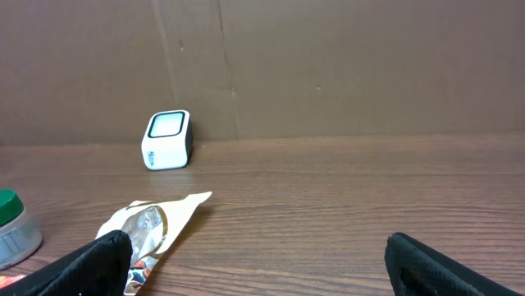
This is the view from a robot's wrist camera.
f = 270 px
How far is the jar from the end effector fingertips?
A: 0.223 meters B: 0.403 meters C: 0.123 meters D: 0.727 meters
B
How distant is the packet at [152, 221] from the gripper fingertips?
A: 0.143 meters B: 0.284 meters C: 0.072 meters
B
